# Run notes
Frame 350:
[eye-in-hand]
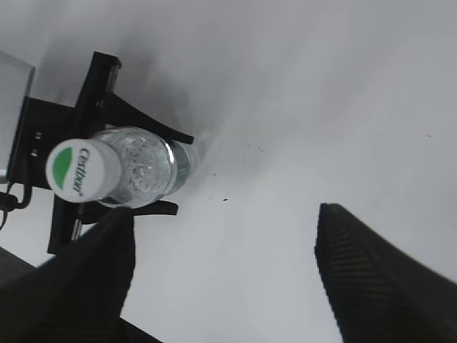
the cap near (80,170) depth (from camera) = 0.168 m
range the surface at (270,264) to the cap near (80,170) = 0.228 m
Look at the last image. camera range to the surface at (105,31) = 0.341 m
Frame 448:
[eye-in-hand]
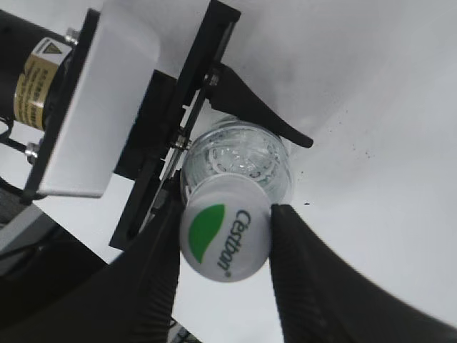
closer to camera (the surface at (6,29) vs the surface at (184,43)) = the surface at (6,29)
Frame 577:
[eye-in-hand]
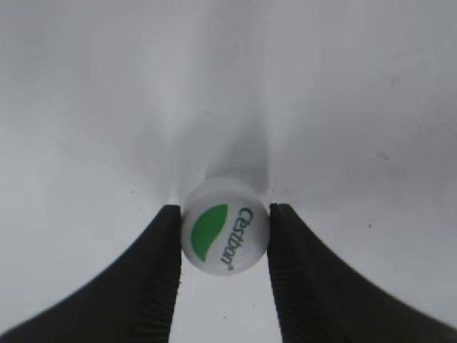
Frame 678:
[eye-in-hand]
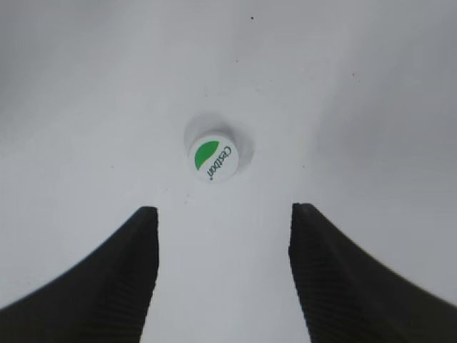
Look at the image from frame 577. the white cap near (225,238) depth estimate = 0.108 m
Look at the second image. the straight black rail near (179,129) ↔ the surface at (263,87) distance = 0.106 m
